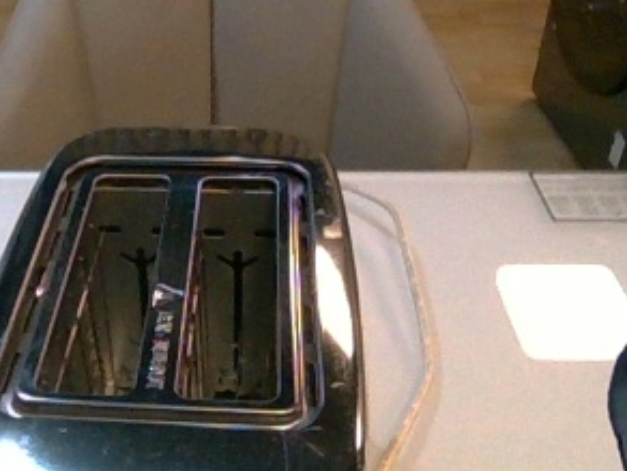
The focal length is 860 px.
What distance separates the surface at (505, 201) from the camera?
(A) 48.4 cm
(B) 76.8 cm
B
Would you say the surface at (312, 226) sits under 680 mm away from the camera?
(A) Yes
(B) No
A
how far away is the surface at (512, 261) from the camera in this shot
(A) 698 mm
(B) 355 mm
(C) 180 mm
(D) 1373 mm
A
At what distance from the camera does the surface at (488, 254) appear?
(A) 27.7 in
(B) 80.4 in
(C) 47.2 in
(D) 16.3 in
A
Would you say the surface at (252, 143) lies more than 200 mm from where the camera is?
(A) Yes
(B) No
A
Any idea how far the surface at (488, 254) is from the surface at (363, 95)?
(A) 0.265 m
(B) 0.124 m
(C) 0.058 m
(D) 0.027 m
A
